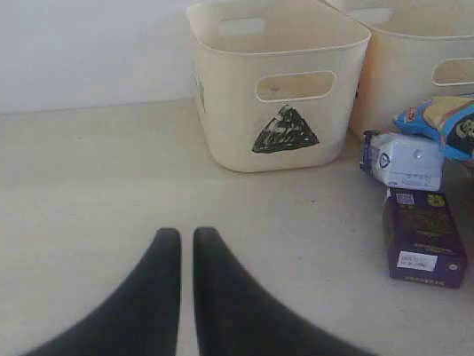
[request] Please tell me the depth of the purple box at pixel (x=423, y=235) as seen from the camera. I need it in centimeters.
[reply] ~34.4 centimeters
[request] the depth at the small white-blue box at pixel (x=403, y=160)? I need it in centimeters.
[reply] ~38.0 centimeters
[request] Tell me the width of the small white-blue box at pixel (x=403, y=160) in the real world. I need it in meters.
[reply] ~0.046 meters
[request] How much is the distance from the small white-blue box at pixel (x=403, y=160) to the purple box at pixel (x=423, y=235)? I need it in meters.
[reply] ~0.069 meters
